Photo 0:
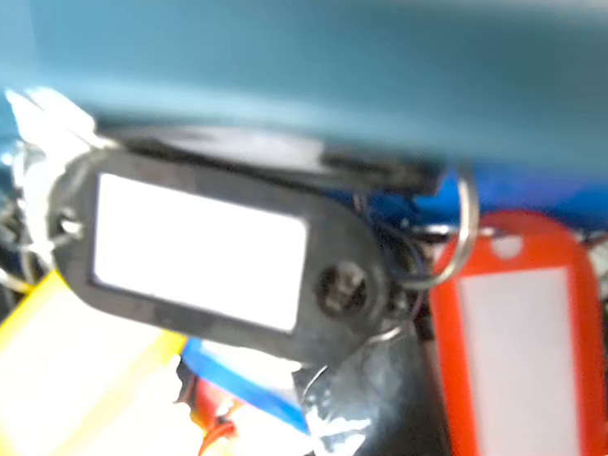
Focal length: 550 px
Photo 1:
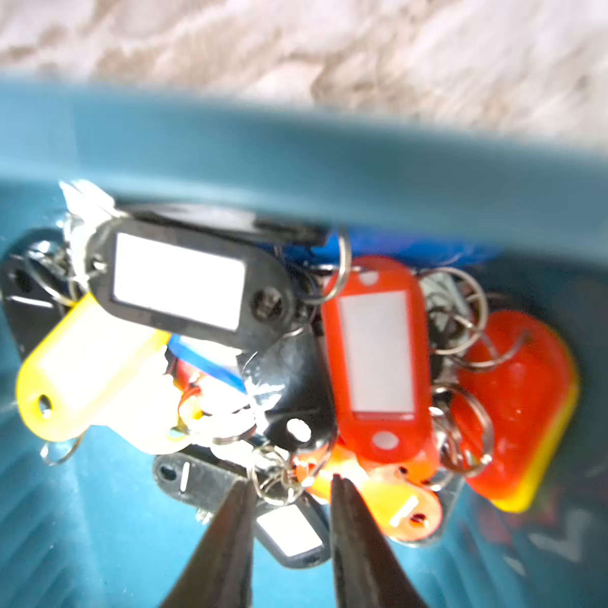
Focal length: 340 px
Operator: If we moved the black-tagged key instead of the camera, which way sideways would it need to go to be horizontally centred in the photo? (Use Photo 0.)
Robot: right
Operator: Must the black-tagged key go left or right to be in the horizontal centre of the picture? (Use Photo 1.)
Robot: right
